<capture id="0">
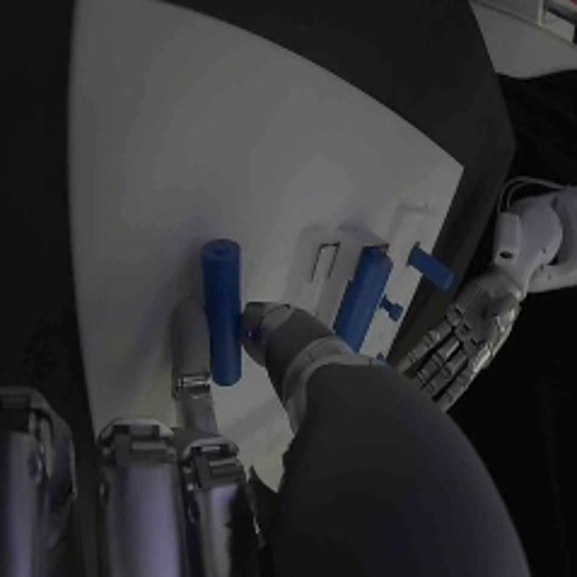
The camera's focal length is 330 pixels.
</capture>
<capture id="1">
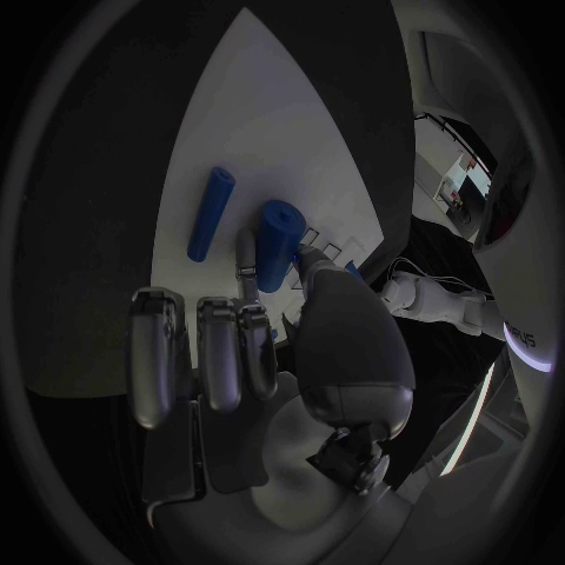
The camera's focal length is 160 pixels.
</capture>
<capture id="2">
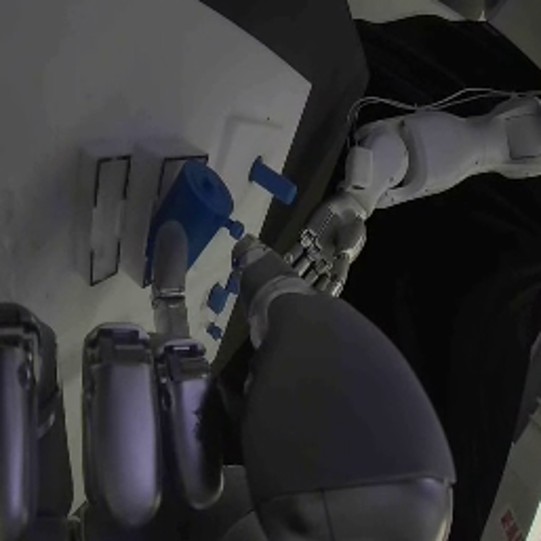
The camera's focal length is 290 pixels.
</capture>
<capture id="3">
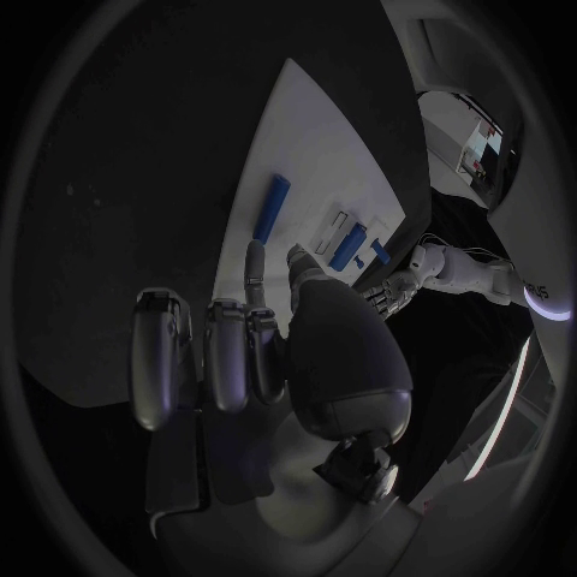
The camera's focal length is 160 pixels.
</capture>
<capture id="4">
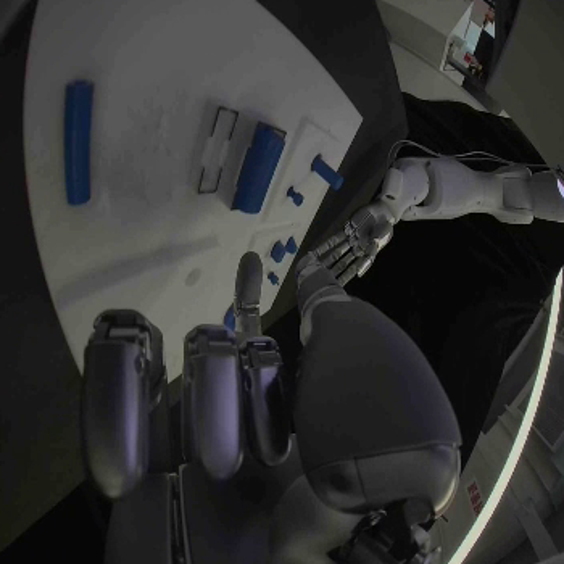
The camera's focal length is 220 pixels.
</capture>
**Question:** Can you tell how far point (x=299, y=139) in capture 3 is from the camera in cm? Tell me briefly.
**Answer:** Roughly 10.8 centimetres from the viewpoint.

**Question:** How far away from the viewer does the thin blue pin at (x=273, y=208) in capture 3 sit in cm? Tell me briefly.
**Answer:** 12.2 centimetres.

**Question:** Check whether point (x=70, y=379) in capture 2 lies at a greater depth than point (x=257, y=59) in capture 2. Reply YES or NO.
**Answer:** NO.

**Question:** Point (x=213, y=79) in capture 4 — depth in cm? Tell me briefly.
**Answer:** 12.1 centimetres, roughly.

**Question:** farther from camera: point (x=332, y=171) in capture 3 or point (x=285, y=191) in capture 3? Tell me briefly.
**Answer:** Point (x=332, y=171) in capture 3 is further away.

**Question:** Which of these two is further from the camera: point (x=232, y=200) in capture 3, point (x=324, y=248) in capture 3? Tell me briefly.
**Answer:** Point (x=324, y=248) in capture 3 is deeper.

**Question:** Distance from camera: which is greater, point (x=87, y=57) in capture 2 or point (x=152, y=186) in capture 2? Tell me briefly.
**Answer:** point (x=152, y=186) in capture 2

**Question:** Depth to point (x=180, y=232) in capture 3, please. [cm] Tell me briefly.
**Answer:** Looks like 11.5 centimetres.

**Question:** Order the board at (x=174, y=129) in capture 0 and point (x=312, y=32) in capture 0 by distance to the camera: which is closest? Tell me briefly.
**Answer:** Looks like the board at (x=174, y=129) in capture 0.

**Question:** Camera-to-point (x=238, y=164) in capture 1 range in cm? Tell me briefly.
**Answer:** That's 8.5 centimetres.

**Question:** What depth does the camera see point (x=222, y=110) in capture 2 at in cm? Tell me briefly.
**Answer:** Somewhere near 18.3 centimetres.

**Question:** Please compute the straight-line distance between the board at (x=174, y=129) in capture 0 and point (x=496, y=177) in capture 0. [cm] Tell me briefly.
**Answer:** 63.2 centimetres or so.

